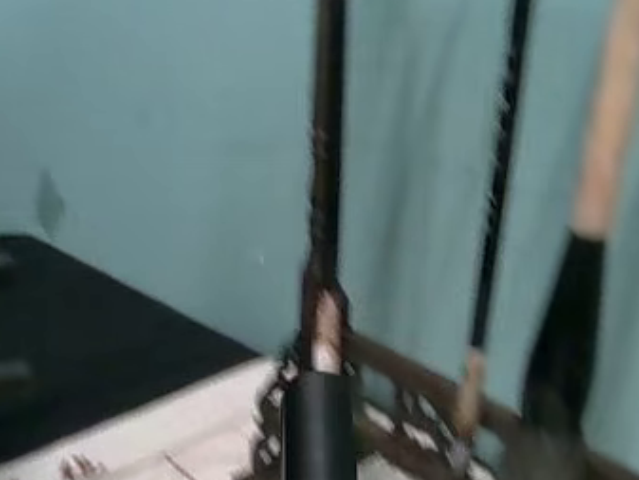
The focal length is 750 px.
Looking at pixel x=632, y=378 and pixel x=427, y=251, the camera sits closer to pixel x=632, y=378.
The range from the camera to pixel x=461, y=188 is 411 mm.
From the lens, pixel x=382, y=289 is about 466 mm away.
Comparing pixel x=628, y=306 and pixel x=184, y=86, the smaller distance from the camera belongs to pixel x=628, y=306.
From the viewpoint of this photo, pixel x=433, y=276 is 437 mm away.
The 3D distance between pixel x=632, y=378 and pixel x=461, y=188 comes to 131 mm.
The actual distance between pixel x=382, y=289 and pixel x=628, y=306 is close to 155 mm.
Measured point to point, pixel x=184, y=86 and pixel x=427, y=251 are 255 mm apart.
